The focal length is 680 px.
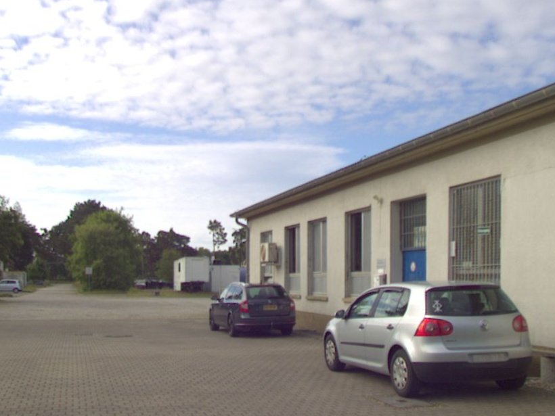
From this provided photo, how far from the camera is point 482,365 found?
8373 millimetres

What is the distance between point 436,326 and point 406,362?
2.09 feet

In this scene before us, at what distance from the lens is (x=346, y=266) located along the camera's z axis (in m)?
18.1

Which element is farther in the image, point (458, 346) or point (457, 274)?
point (457, 274)

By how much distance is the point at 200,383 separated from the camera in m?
10.1

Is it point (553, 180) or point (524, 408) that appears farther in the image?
point (553, 180)

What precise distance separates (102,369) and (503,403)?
6.46m

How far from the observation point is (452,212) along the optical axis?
1337 centimetres

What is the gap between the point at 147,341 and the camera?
61.0 feet

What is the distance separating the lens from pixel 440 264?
1355 cm

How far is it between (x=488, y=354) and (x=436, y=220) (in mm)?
5627

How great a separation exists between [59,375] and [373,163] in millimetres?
8232

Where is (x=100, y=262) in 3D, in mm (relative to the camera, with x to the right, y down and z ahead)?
(-20868, 6254, 77875)

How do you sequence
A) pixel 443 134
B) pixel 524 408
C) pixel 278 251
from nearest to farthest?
pixel 524 408 → pixel 443 134 → pixel 278 251

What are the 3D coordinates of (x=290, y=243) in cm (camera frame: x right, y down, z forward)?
(40, 119, 2321)

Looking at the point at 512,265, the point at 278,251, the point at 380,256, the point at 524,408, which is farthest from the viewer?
the point at 278,251

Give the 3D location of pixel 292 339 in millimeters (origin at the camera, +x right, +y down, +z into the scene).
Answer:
(389, 3496, 18277)

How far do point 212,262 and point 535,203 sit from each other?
65.7 metres

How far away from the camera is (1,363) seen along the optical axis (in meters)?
12.0

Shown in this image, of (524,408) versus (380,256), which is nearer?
(524,408)

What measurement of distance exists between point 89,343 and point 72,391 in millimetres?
9127

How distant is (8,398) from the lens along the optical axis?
846cm

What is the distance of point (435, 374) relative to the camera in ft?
27.5
